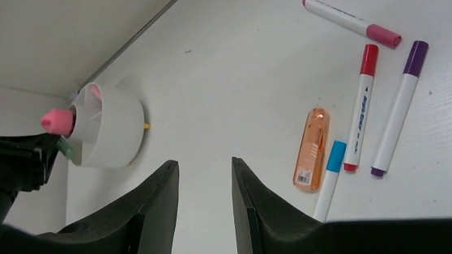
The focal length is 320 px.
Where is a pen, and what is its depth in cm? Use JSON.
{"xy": [419, 51], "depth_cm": 27.1}
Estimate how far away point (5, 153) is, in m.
0.459
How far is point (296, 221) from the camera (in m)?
0.076
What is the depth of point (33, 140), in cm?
49.7
